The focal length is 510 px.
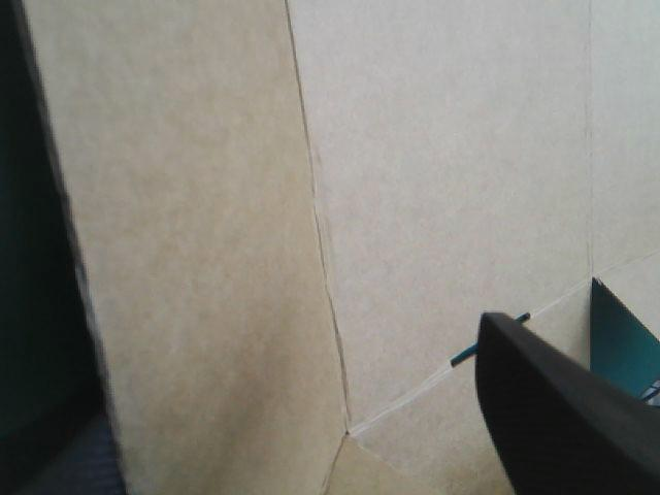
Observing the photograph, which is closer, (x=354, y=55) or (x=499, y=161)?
(x=354, y=55)

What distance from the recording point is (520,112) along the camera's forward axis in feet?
0.80

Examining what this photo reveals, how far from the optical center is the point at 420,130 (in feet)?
0.68

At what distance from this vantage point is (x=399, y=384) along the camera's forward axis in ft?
0.71

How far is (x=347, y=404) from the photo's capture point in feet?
0.66

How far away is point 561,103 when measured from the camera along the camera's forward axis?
0.862ft

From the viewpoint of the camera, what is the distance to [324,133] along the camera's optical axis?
0.597 ft

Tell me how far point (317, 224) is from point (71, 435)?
0.12 m

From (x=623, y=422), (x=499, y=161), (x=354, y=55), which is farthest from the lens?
(x=499, y=161)

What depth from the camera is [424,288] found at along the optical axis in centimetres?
22.0

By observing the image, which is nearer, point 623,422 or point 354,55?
point 623,422

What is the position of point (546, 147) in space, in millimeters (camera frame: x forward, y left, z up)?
(260, -111, 38)

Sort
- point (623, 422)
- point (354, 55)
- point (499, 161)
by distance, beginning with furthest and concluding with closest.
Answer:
point (499, 161)
point (354, 55)
point (623, 422)

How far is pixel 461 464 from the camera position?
0.25 meters

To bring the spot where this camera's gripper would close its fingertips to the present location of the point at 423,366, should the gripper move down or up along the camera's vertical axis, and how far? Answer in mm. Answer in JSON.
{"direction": "down", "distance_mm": 32}

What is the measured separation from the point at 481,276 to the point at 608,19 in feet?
0.53

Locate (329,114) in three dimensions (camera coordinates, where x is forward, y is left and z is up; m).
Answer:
(0.182, -0.001, 0.038)

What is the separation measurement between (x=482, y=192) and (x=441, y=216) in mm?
28

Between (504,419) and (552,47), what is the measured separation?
0.21 m

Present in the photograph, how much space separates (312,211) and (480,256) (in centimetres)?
9.7

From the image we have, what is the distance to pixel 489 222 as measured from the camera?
0.789 ft

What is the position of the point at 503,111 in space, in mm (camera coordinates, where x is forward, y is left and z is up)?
(237, -82, 51)

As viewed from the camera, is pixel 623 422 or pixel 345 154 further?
pixel 345 154

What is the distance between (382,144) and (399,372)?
0.316ft

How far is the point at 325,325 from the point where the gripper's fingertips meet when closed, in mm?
75

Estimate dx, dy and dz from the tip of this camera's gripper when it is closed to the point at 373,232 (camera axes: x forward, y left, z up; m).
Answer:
(0.080, -0.017, 0.027)

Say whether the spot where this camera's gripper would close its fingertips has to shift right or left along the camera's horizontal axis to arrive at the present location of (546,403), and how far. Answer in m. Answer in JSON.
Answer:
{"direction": "right", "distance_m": 0.036}
